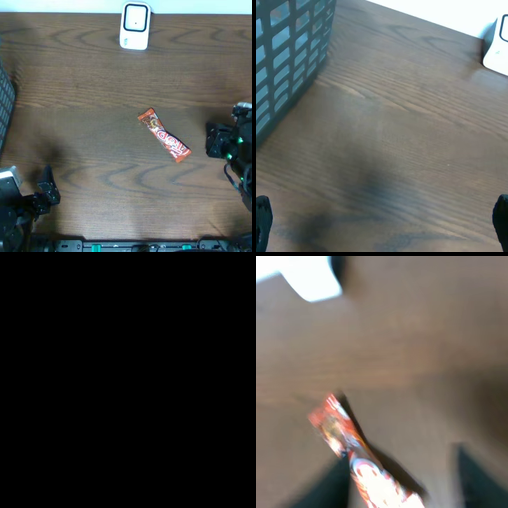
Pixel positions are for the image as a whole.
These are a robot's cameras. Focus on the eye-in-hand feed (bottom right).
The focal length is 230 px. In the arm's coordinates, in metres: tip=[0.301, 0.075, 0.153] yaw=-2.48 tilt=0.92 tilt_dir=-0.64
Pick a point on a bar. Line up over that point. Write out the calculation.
Bar: pixel (360, 459)
Where the gripper would land: (451, 479)
Gap right in the image ≈ -0.105 m
Gap up in the image ≈ 0.023 m
Image right, in the arm's axes = (cos(yaw), sin(yaw)) = (cos(-2.48), sin(-2.48)) = (-0.789, -0.614)
Image up, in the arm's axes = (-sin(yaw), cos(yaw)) = (0.614, -0.789)
Move = gap right × image right + gap up × image up = -0.105 × (-0.789, -0.614) + 0.023 × (0.614, -0.789) = (0.097, 0.046) m
Goal = tip + move = (0.301, 0.075) + (0.097, 0.046) = (0.398, 0.121) m
Distance to move = √(0.097² + 0.046²) = 0.107 m
Lined up to begin with (within 0.02 m)? 0.107 ≥ 0.02, so no
